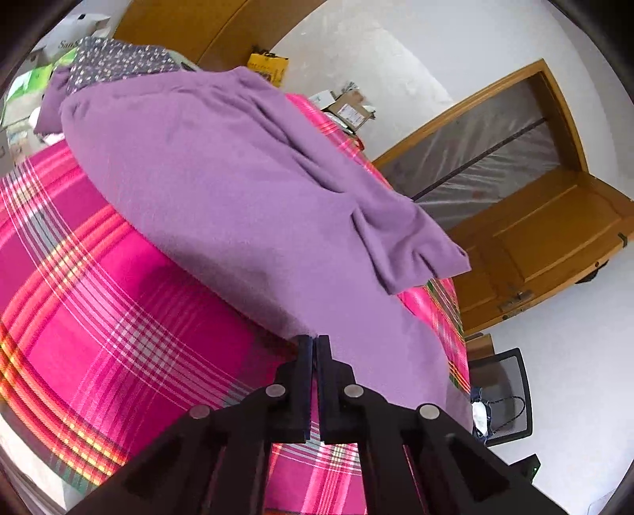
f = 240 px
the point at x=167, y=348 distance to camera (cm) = 10.7
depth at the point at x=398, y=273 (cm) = 26.8
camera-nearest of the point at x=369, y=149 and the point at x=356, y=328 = point at x=356, y=328
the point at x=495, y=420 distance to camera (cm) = 63.6
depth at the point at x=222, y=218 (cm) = 15.9
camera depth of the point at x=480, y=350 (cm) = 97.8
